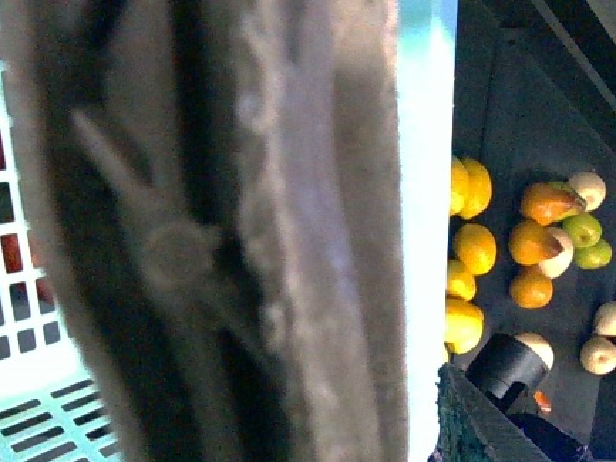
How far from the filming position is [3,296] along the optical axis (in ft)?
0.997

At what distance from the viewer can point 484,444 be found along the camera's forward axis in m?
0.076

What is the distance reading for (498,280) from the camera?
0.948 m

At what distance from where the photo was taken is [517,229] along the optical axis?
3.197 feet

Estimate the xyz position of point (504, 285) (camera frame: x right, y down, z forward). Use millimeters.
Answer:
(336, 93, 959)

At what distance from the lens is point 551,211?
3.227 feet

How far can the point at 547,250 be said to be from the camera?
960mm

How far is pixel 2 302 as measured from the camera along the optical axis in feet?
0.996

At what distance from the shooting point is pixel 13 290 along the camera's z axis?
307 mm

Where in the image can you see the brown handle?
(241, 252)
